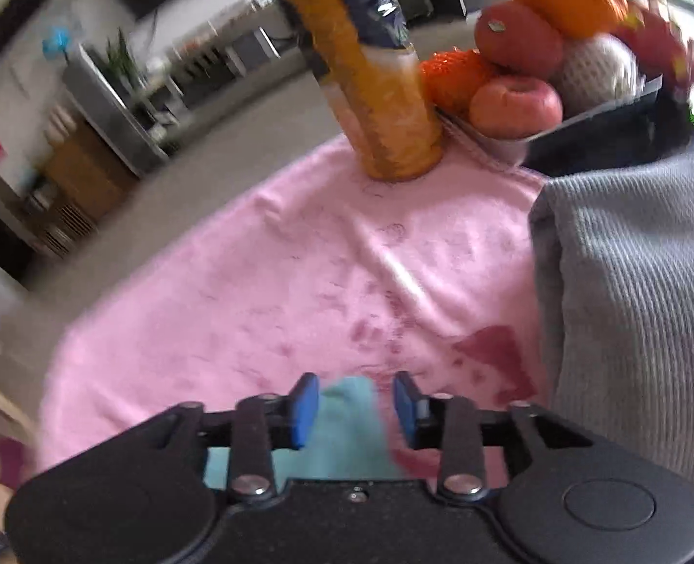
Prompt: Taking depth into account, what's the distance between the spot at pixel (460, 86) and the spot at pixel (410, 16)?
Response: 2084 millimetres

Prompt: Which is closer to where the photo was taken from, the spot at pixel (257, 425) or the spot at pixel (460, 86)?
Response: the spot at pixel (257, 425)

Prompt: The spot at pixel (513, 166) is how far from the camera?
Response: 276 millimetres

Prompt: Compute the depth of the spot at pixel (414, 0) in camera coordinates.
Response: 1677 millimetres

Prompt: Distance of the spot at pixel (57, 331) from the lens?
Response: 1526 millimetres

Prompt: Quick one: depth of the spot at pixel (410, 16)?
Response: 1760 millimetres

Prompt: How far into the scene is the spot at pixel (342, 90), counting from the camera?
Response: 268 millimetres

